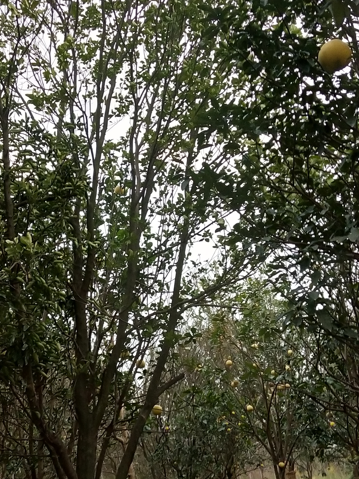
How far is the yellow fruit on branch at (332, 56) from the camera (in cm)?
249.6
